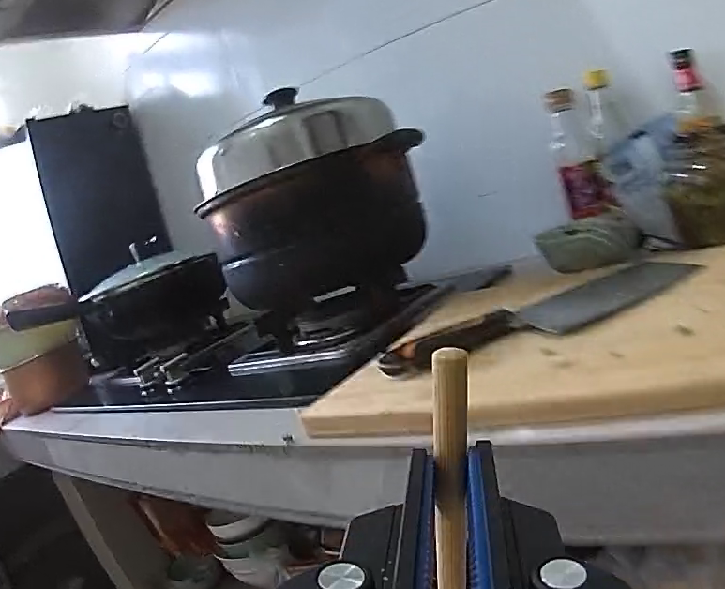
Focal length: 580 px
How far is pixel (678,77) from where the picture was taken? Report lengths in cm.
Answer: 63.8
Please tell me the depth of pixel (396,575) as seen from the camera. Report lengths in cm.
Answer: 7.8
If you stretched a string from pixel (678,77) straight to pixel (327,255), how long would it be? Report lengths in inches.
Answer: 20.0
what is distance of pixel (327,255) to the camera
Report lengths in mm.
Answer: 630
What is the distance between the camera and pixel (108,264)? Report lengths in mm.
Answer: 1247
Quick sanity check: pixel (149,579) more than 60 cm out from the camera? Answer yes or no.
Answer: Yes.
